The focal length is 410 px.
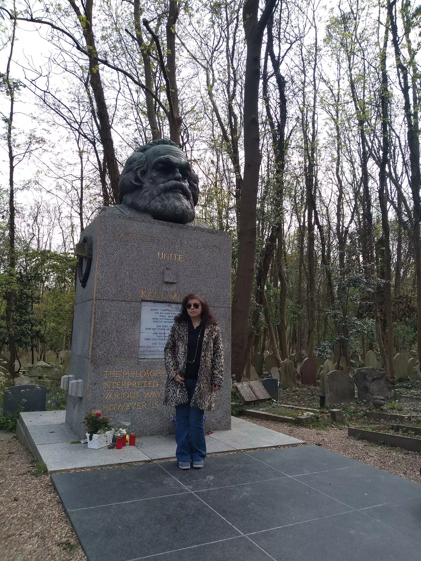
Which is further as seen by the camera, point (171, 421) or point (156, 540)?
point (171, 421)

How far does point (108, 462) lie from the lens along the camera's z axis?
14.1 feet

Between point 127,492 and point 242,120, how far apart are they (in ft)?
51.9

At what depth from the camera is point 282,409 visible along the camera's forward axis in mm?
8547

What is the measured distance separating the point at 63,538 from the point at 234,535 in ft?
3.87

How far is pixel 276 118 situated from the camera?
15.5m

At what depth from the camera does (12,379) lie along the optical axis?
10.2 meters

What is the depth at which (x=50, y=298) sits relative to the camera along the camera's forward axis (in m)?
21.5

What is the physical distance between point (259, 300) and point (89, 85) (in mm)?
10339

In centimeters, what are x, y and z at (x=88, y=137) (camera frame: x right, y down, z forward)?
(-456, -532, 1519)

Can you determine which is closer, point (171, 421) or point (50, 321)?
point (171, 421)

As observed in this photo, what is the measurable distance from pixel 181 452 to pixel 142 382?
134 centimetres

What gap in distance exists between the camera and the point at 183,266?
19.4ft

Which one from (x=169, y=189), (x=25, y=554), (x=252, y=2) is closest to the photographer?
(x=25, y=554)

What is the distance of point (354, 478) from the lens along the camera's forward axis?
4195 millimetres

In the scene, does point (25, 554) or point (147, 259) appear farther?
point (147, 259)

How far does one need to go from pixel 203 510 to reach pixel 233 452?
1.79m

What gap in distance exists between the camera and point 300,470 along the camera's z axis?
14.3 ft

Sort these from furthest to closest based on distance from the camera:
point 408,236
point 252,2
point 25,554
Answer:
point 408,236
point 252,2
point 25,554

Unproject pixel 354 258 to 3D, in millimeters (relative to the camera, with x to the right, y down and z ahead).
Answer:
(5705, -861, 16110)

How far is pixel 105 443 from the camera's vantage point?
16.0 ft

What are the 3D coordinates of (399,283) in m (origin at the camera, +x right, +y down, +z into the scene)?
(10.15, 0.15, 21.88)

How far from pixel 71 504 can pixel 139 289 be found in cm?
287
